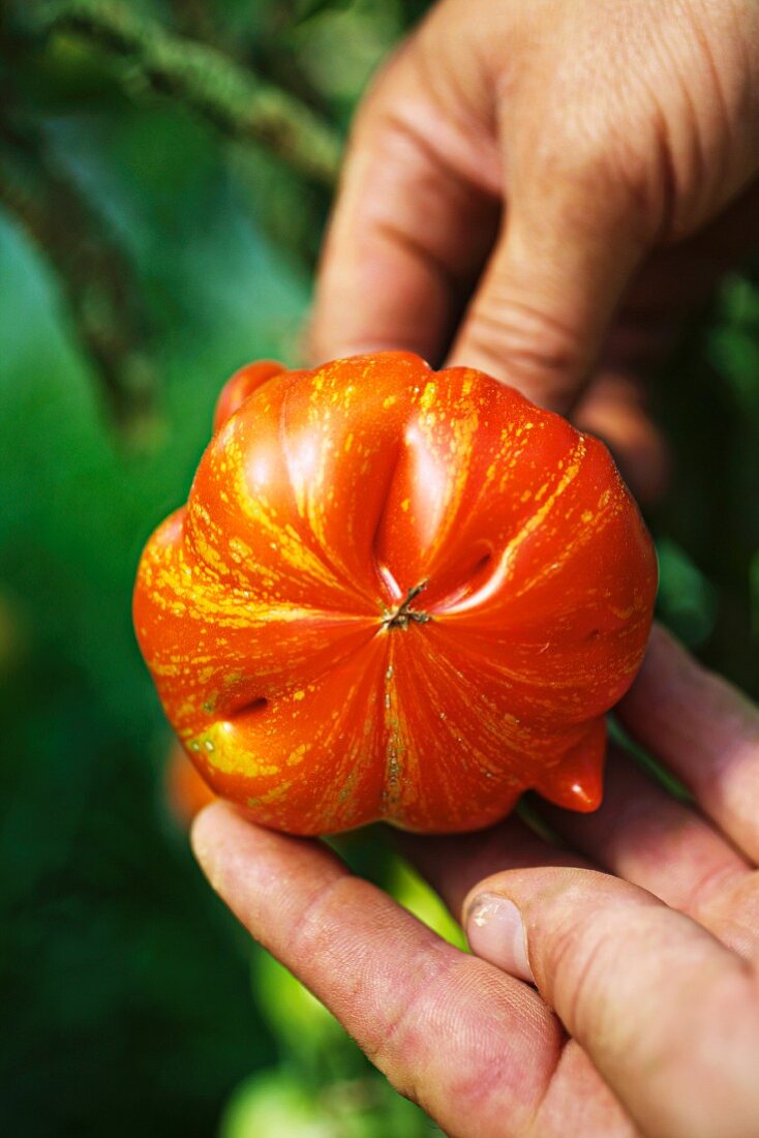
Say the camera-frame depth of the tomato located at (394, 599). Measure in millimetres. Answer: 227 mm
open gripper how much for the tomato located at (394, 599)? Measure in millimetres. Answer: 78 mm
